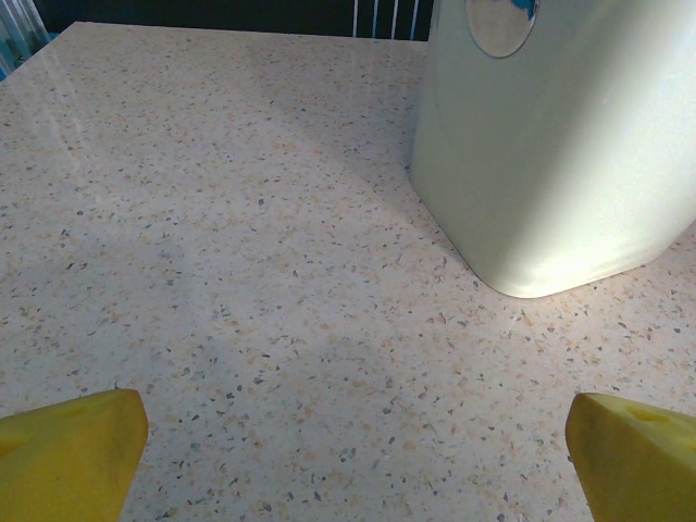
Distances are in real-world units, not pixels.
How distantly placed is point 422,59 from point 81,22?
340mm

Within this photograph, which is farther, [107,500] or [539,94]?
[539,94]

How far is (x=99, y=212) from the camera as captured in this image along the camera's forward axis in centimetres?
23.7

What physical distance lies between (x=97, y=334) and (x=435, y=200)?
0.588 ft

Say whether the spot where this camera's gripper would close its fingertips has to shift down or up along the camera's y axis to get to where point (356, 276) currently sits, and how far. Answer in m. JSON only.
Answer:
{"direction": "up", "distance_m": 0.026}

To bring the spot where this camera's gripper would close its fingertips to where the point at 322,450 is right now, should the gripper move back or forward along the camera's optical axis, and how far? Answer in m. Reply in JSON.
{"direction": "forward", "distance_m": 0.063}

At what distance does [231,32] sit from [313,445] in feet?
1.326

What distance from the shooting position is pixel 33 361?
6.90 inches

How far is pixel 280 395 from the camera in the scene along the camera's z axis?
170 millimetres

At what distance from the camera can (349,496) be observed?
0.481ft

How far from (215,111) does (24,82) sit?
163 millimetres

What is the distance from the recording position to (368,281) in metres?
0.211

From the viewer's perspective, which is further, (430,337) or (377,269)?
(377,269)

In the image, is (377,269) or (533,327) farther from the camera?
(377,269)

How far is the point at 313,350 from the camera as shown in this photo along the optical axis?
0.605 ft

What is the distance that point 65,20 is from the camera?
0.427 m

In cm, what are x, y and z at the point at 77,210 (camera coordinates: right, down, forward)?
(-15.3, -2.8, 23.7)

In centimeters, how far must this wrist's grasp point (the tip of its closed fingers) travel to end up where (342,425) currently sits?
7.6

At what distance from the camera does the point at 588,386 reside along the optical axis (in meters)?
0.178

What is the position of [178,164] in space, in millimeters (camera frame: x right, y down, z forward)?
(-108, -61, 269)

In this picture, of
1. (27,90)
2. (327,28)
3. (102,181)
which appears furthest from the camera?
(327,28)

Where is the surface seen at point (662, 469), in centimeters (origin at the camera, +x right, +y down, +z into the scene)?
(5.0, 3.3, 6.6)

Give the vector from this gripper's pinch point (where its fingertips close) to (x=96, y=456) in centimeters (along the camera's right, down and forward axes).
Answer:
(-4.9, 0.3, -1.4)

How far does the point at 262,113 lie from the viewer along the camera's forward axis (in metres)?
0.315

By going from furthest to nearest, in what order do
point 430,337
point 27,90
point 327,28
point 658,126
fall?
point 327,28 > point 27,90 > point 430,337 > point 658,126

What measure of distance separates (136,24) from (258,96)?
0.207 meters

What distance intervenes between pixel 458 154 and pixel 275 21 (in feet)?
1.018
